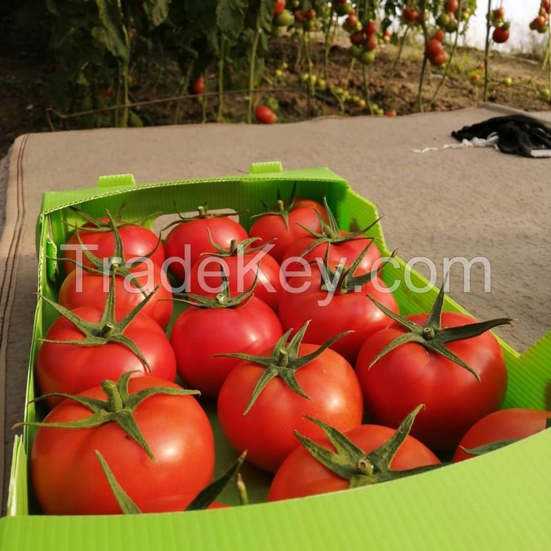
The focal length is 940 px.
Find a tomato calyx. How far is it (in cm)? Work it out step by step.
Position in the image: (112, 409)
Edge pixels: (15, 425), (198, 392)
Size in the image = sqrt((198 - 15)^2 + (425 - 392)^2) = 186 px
Actual size: about 7.8 cm
Depth = focal length * actual size / size in the image = 940 * 7.8 / 186 = 39.4 cm
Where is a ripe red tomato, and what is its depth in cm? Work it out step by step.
Position in the image: (124, 457)
Edge pixels: (30, 472), (212, 438)
Size in the image = sqrt((212 - 30)^2 + (472 - 438)^2) = 185 px
Actual size: about 7.7 cm
Depth = focal length * actual size / size in the image = 940 * 7.7 / 185 = 39.1 cm
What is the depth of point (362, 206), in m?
0.516
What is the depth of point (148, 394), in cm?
39.9
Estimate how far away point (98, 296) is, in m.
0.463
